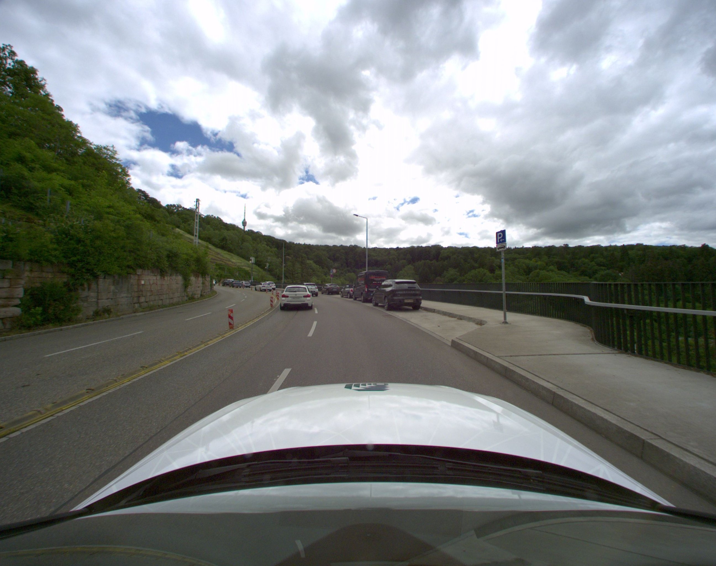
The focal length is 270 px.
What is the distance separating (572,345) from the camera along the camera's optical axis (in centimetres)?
561

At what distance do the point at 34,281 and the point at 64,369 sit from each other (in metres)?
7.38

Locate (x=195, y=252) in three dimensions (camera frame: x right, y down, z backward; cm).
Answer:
(-1437, -249, -2306)

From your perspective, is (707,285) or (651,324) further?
(651,324)

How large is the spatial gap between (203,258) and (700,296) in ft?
91.6

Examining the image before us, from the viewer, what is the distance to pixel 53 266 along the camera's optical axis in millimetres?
10177

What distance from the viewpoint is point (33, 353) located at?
6336mm

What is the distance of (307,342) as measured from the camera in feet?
23.2

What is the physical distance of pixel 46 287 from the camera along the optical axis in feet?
31.6

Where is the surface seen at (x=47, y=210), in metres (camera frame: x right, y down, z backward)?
(-14.28, -3.16, -12.13)

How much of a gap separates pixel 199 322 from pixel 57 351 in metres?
4.73

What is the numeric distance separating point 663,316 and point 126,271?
61.3 ft

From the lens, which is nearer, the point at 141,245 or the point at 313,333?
the point at 313,333

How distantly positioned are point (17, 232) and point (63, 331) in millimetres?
3439

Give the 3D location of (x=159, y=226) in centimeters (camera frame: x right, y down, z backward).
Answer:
(-1731, -458, -2278)

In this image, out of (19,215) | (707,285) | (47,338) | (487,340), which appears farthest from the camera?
(19,215)

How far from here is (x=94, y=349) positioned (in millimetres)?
6723

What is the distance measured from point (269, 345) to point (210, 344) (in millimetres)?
1672

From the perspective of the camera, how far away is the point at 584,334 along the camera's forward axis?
6640 mm

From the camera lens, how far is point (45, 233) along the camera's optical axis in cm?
998

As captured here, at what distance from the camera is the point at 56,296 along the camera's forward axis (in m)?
9.98

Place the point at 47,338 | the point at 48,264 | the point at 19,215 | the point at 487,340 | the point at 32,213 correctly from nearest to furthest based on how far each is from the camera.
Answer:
1. the point at 487,340
2. the point at 47,338
3. the point at 48,264
4. the point at 19,215
5. the point at 32,213

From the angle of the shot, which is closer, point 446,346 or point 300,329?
point 446,346
